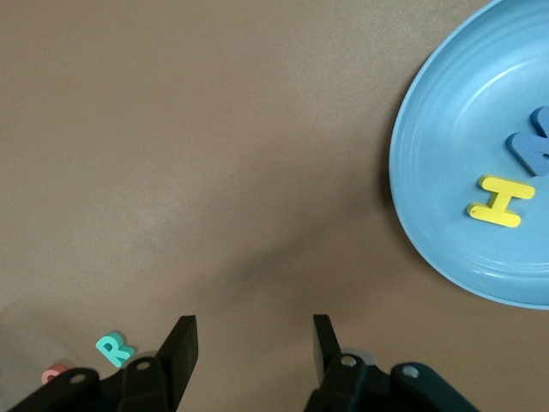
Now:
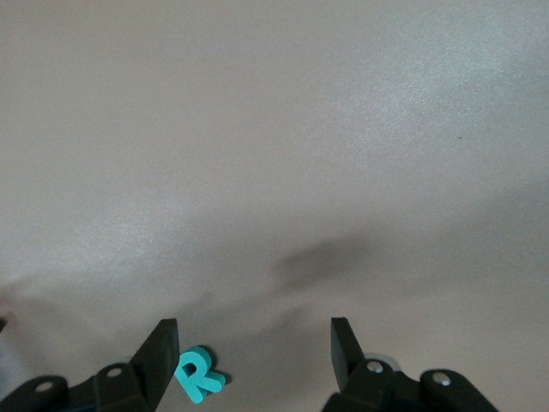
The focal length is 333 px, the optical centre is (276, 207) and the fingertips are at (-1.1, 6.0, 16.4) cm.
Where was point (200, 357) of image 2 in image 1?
[112, 338]
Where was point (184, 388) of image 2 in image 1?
[109, 359]
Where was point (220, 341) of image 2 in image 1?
[124, 326]
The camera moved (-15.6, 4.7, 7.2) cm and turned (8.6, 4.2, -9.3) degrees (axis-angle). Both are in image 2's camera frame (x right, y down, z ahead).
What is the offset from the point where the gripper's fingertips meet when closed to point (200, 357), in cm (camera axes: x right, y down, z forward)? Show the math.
Match in image 1: (112, 338)
Lens distortion: small
With the camera's turn undone = (112, 338) rotated by (-8.6, -4.2, 9.3) degrees = (41, 372)
Shift in x = 41 - 200 = -159 px
Pixels from centre = 41 - 276 = -235 px
Depth = (focal length · move right - pixels from centre · move ahead) / shift = (333 · (-15.6) - (-235) · 7.2) / (-159) = (-5194.8 - (-1692)) / (-159) = -3502.8 / (-159) = 22.0 cm
Right of the camera = (x - centre x) · depth / focal length = (200 - 276) · 22.0 / 333 = -5.0 cm
Down from the camera = (y - centre y) · depth / focal length = (357 - 207) · 22.0 / 333 = 9.9 cm
Offset = (right, down, depth) - fingertips = (-5.0, 9.9, 22.0) - (-1.1, 6.0, 16.4) = (-3.9, 3.9, 5.6) cm
Between the fingers? no
